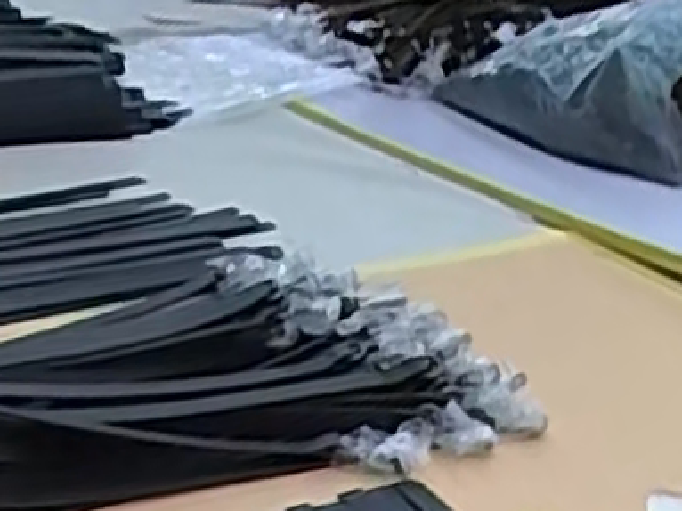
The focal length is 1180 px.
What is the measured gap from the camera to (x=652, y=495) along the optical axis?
661 millimetres

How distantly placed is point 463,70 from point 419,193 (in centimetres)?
34.4

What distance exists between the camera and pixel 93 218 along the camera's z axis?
1016 millimetres

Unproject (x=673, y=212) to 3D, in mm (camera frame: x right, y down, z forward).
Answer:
(330, -42, 1176)

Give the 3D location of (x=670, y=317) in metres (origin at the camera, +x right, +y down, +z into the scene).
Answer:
(0.263, 0.050, 0.943)

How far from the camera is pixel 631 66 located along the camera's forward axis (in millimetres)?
1195

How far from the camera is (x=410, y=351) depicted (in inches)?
29.73

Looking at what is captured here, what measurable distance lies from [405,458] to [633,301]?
1.196 feet

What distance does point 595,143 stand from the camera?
1.22 m

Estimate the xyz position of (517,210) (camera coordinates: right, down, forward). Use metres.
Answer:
(0.168, -0.042, 1.133)

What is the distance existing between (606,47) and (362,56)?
1.410 feet

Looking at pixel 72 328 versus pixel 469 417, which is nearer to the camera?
pixel 469 417

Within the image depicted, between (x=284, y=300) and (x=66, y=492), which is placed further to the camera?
(x=284, y=300)

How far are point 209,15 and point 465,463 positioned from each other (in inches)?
62.89

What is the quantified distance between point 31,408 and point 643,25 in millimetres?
813

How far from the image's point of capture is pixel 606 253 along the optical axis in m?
1.05

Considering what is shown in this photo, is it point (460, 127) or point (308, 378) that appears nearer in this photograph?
point (308, 378)

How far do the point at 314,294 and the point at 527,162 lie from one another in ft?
1.68

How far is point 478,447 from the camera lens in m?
0.69

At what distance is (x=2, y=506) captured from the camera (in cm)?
59.4

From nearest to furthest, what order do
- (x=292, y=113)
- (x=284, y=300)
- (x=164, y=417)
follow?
(x=164, y=417) < (x=284, y=300) < (x=292, y=113)

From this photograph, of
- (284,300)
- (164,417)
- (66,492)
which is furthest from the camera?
(284,300)

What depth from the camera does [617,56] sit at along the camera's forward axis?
121.5 centimetres
